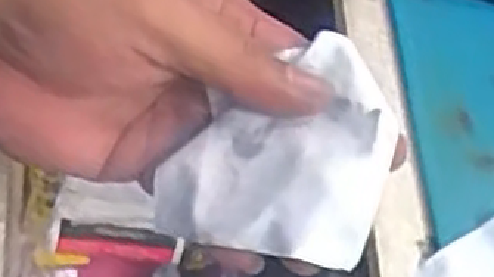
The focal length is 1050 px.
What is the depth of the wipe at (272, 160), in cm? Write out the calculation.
Opposite edges: (157, 168), (393, 166)
Real size ≈ 8.5 cm
Size in the image = √((393 - 157)² + (168 - 166)²) = 236 px
Distance from the camera = focal length × real size / size in the image = 1050 × 8.5 / 236 = 37.8 cm
